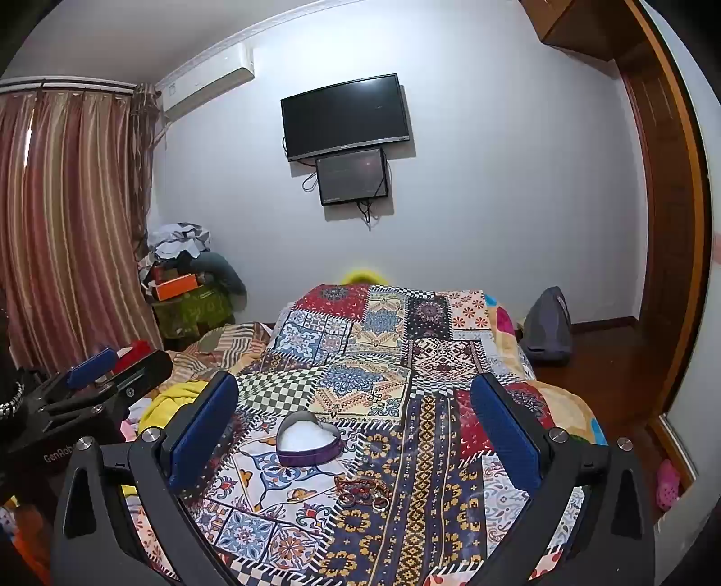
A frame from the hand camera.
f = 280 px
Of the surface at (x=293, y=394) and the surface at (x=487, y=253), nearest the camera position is the surface at (x=293, y=394).
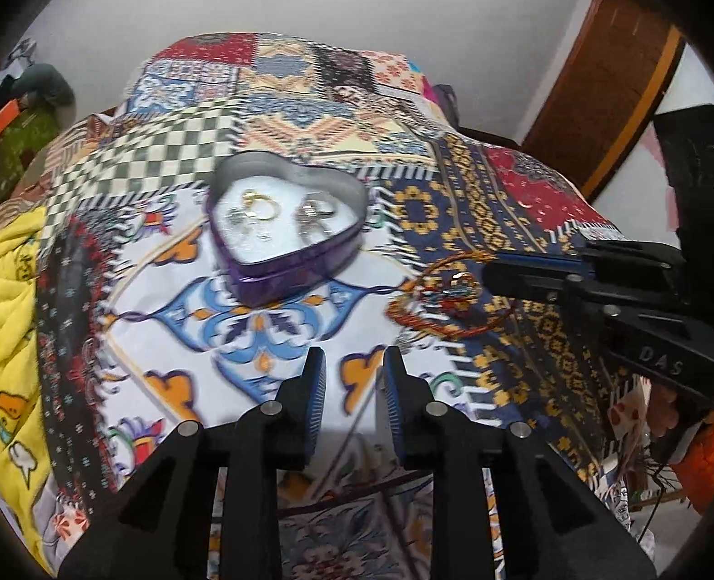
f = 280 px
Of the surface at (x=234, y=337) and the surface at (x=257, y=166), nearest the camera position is the surface at (x=234, y=337).
